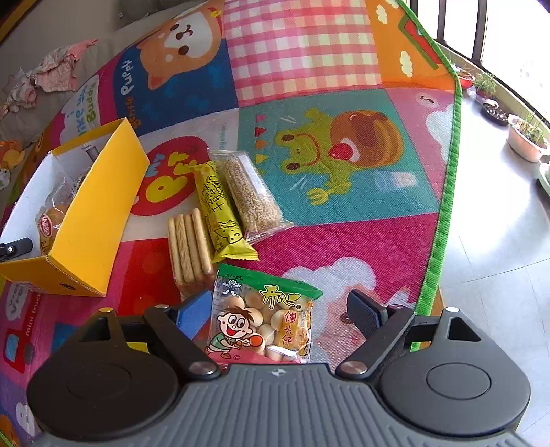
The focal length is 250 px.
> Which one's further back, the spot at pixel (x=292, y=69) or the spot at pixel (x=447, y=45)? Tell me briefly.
The spot at pixel (x=447, y=45), I'd say.
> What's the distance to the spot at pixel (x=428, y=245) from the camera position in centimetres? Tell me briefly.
Roughly 18.5 cm.
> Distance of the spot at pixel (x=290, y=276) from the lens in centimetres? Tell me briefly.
Around 18.9 cm.
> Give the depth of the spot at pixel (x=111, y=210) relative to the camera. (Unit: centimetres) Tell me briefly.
22.0 cm from the camera.
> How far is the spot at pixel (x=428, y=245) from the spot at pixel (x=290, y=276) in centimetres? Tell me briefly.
Looks like 11.7 cm.
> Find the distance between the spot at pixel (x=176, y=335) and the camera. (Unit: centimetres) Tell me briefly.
Roughly 6.9 cm from the viewpoint.
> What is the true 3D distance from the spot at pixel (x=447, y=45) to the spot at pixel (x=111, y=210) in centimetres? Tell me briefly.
Straight line: 295.7 cm.
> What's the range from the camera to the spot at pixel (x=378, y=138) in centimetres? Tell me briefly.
Approximately 25.3 cm.
